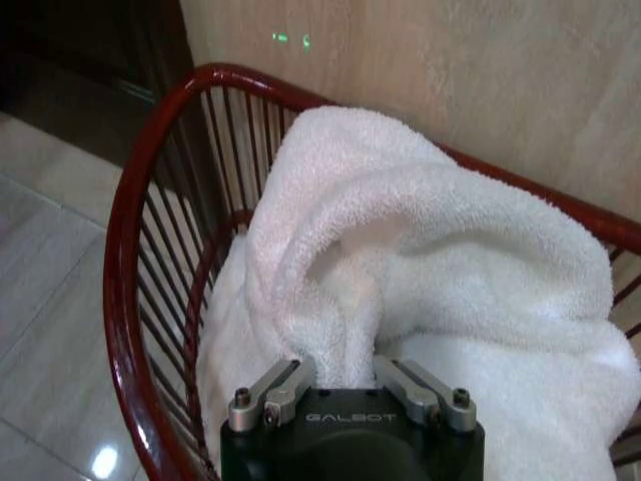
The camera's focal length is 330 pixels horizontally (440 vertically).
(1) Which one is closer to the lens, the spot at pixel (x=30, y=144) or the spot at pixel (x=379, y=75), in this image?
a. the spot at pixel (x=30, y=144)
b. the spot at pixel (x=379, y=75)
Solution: b
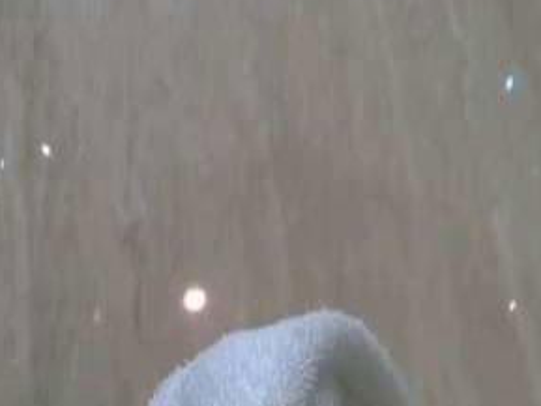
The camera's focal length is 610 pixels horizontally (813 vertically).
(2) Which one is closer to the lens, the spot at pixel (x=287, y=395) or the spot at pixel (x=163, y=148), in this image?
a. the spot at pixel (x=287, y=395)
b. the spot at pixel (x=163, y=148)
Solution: a
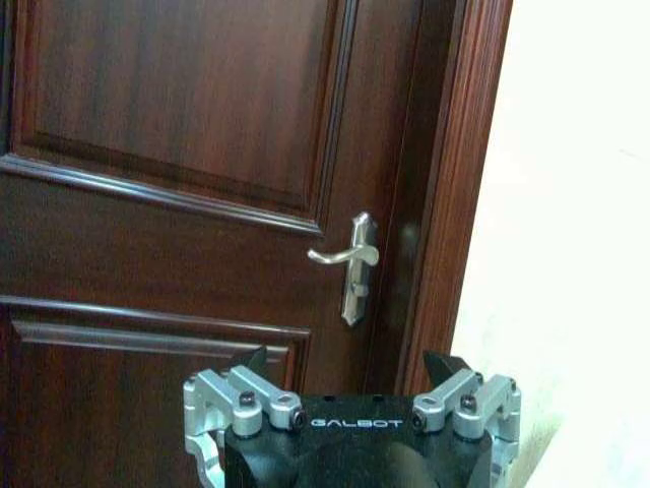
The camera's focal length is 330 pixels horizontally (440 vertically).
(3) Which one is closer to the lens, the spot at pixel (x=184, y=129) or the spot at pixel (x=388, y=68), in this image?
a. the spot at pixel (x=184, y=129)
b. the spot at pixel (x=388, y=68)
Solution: a
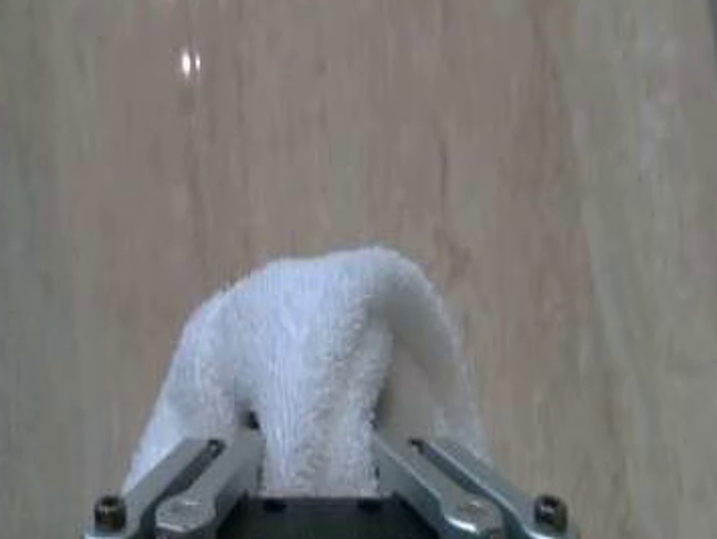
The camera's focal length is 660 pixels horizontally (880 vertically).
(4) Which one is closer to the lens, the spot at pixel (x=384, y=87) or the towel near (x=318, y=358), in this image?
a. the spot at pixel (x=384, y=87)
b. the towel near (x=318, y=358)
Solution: b
